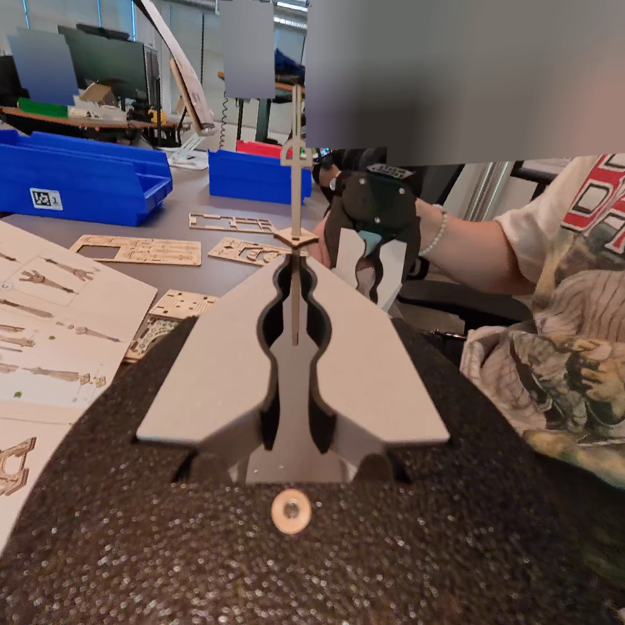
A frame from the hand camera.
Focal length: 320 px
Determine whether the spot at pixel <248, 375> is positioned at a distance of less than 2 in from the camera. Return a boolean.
false
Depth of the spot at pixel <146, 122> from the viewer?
Estimated at 152.5 in.
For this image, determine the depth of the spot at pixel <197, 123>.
Approximately 41.3 in.
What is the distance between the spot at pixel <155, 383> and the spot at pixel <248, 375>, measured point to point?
I get 0.9 in.
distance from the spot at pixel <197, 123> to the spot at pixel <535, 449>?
It comes to 48.6 in.
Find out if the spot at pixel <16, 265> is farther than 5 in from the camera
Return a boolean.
true
